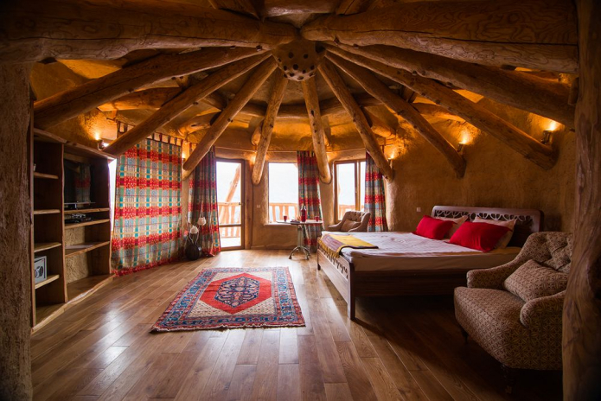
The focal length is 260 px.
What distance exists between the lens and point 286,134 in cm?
677

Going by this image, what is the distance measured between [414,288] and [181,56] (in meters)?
3.70

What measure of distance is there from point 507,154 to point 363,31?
2849mm

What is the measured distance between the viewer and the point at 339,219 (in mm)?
6922

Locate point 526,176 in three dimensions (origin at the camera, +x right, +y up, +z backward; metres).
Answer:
(2.96, 0.31, -3.36)

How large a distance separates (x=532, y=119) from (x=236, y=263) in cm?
513

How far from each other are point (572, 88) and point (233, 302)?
3.45 metres

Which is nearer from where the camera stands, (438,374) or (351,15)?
(438,374)

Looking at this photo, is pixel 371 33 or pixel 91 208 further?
pixel 91 208

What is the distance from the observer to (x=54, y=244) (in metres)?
2.87

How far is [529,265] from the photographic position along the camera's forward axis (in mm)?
2170

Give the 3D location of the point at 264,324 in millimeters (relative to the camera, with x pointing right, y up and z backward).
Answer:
(-368, -1257, -2598)

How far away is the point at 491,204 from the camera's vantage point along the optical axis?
12.8ft

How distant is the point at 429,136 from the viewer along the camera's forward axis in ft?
13.6

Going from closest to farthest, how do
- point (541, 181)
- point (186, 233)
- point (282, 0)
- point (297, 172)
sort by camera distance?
1. point (282, 0)
2. point (541, 181)
3. point (186, 233)
4. point (297, 172)

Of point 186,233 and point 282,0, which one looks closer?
point 282,0

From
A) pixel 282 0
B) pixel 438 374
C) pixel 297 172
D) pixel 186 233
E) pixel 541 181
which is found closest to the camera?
pixel 438 374

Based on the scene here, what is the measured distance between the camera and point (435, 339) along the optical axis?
235 cm

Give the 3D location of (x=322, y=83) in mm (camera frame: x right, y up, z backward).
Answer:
(386, 2092, -4578)

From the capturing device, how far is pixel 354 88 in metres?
4.59

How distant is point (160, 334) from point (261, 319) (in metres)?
0.96

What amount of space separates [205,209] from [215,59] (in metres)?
3.62

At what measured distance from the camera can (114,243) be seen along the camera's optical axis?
4344 mm
